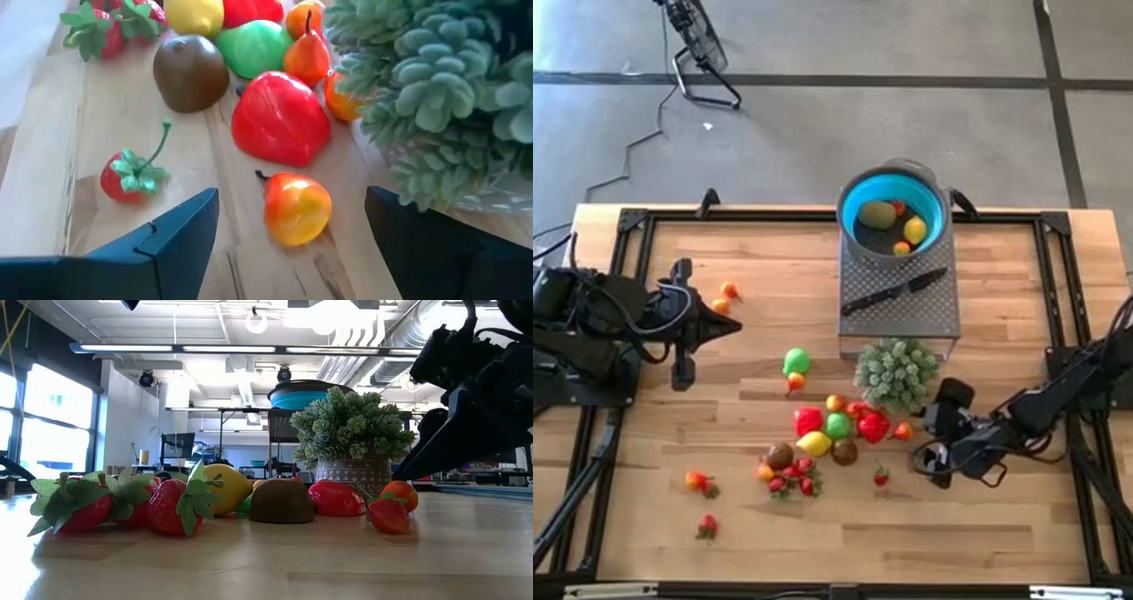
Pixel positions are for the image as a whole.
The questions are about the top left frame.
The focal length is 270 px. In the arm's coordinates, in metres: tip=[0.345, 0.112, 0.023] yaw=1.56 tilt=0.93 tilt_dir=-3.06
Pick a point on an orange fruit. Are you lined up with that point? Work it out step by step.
Orange fruit: at (297, 209)
Where the gripper would land if lowered vertically: (298, 201)
Offset right in the picture ≈ -0.001 m
Offset up in the picture ≈ -0.003 m
Picture right, in the arm's axes = (cos(yaw), sin(yaw)) = (cos(1.56), sin(1.56)) = (0.011, 1.000)
Picture up, in the arm's axes = (-sin(yaw), cos(yaw)) = (-1.000, 0.011)
Move = offset right × picture right + offset up × picture up = -0.001 × (0.011, 1.000) + (-0.003) × (-1.000, 0.011) = (0.003, -0.001) m
Target = tip + move = (0.345, 0.112) + (0.003, -0.001) = (0.348, 0.111) m
Length of the move = √(0.003² + (-0.001)²) = 0.003 m
Lined up (within 0.02 m)? 0.003 < 0.02, so yes
